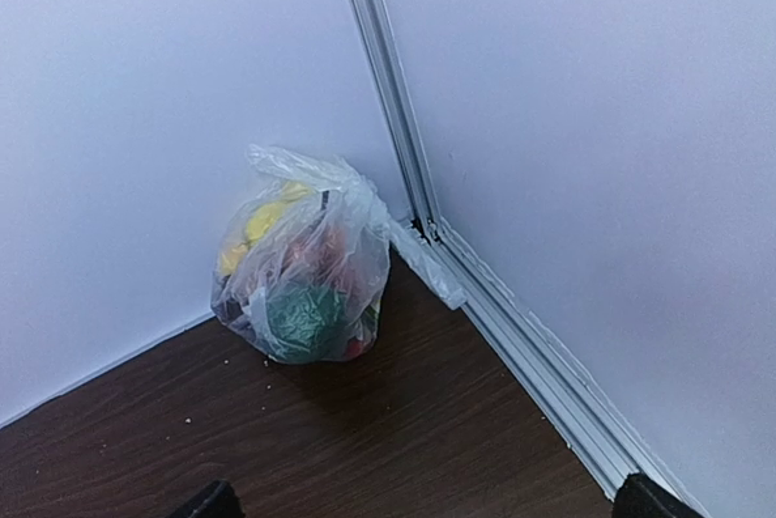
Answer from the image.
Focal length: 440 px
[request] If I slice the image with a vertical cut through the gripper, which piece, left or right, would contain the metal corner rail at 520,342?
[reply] right
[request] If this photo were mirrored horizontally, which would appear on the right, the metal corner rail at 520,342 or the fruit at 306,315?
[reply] the fruit
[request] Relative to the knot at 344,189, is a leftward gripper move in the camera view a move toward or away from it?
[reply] toward
